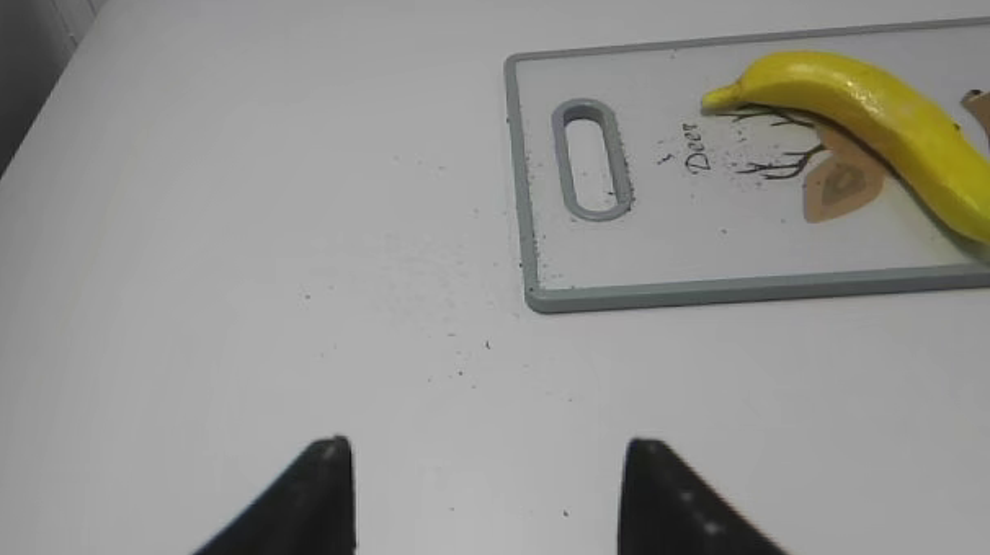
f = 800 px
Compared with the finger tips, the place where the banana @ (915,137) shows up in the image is higher.
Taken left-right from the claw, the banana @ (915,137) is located 23.8 centimeters to the right.
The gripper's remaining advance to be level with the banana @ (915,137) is 34.4 centimeters.
